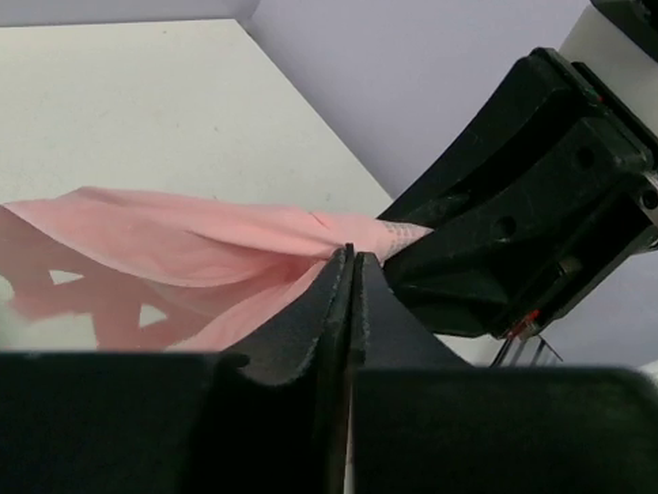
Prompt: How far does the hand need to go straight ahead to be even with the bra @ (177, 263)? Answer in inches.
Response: About 0.3 inches.

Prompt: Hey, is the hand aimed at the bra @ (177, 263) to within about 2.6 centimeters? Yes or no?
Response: No.

